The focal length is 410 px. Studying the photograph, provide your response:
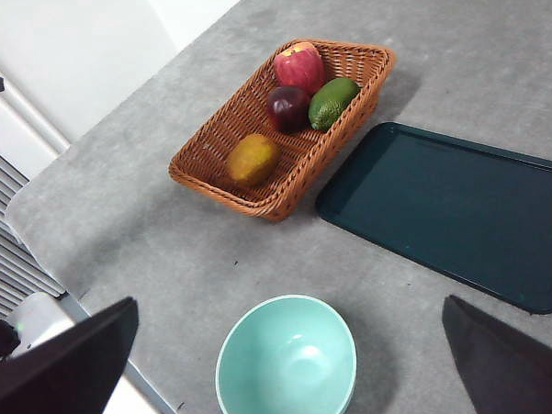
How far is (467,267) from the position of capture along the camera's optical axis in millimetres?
381

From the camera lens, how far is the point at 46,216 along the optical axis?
677 mm

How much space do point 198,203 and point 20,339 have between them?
275 millimetres

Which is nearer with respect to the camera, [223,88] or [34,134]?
[223,88]

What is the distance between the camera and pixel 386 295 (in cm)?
39.9

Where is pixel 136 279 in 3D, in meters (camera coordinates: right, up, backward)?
(-0.174, -0.091, -0.525)

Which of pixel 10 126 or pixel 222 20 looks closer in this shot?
pixel 222 20

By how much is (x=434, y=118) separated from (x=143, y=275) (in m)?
0.413

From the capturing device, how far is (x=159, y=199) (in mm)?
604

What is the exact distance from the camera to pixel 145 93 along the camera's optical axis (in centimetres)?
81.4

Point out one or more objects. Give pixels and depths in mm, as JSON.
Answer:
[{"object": "wicker basket", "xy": [219, 179], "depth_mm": 572}, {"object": "golden fruit", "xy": [253, 158], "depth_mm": 506}, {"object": "red apple", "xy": [300, 66], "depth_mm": 559}, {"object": "green fruit", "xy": [333, 101], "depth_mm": 511}, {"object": "pale teal bowl", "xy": [285, 363], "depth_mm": 386}, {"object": "dark red fruit", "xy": [287, 106], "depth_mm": 531}]

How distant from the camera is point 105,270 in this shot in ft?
1.815

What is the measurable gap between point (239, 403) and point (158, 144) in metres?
0.466

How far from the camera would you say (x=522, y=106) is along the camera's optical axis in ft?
1.566

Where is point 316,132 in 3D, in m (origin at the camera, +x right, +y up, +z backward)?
(0.054, 0.100, -0.556)

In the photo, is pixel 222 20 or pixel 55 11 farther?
pixel 55 11

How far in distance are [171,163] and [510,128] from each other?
409 millimetres

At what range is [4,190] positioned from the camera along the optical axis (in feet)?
4.483
